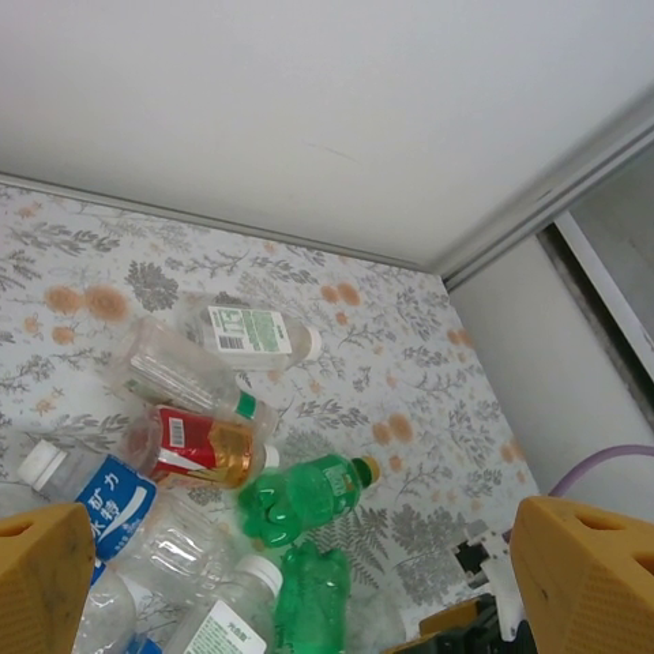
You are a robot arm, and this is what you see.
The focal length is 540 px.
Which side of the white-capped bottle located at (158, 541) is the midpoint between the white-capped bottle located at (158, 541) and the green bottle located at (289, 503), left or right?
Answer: right
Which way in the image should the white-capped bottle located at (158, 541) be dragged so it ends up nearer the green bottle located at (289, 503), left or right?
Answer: right
